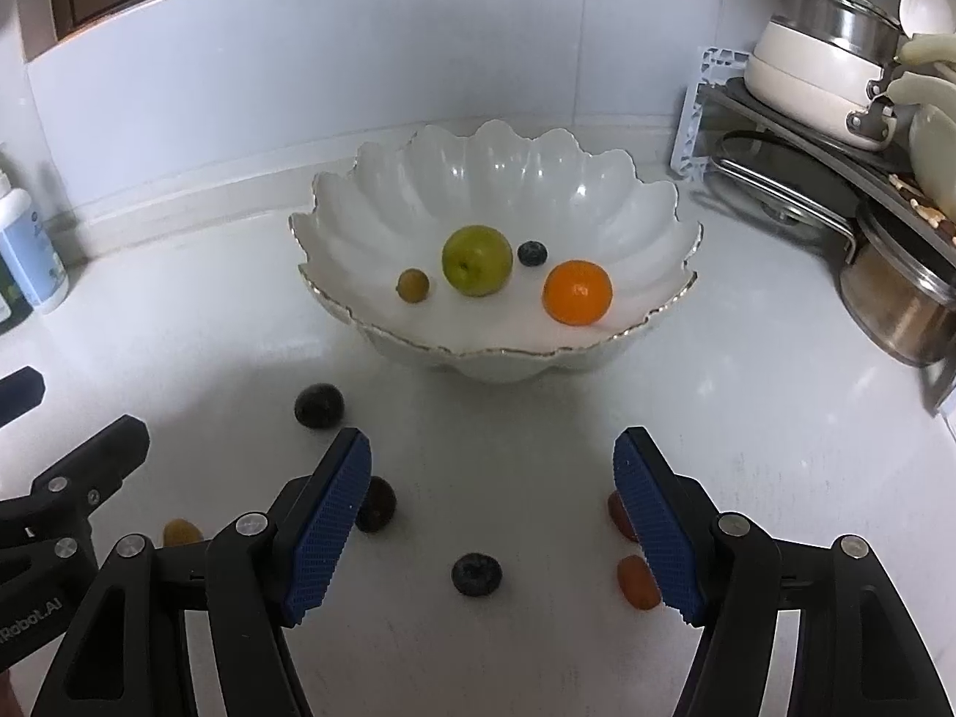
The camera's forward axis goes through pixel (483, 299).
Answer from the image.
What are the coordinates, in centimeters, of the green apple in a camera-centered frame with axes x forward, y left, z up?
(29.2, 0.8, 3.5)
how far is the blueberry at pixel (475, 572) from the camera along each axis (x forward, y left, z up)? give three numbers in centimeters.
(17.8, 0.7, -11.8)
